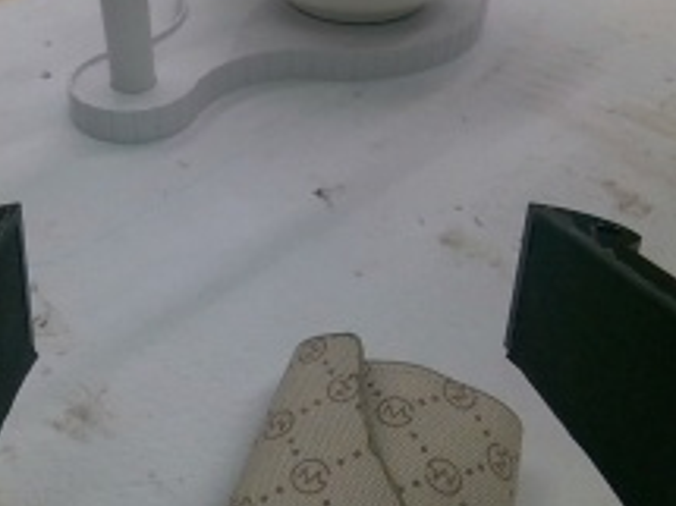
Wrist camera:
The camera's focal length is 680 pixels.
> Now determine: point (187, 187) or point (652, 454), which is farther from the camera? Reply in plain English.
Between point (187, 187) and point (652, 454), the object deeper in the scene is point (187, 187).
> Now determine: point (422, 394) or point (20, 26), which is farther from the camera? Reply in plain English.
Between point (422, 394) and point (20, 26), the object deeper in the scene is point (20, 26).
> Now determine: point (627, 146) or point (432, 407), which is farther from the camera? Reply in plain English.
Between point (627, 146) and point (432, 407), the object deeper in the scene is point (627, 146).
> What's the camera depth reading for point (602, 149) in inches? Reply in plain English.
The camera's distance to point (602, 149) comes out to 12.2 in.
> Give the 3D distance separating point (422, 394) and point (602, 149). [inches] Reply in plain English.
The real-world distance between point (422, 394) and point (602, 149) is approximately 7.1 in.
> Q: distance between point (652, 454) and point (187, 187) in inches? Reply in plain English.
The Euclidean distance from point (652, 454) to point (187, 187) measures 8.1 in.
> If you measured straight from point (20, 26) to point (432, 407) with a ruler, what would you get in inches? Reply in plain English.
From point (20, 26) to point (432, 407) it is 12.1 in.
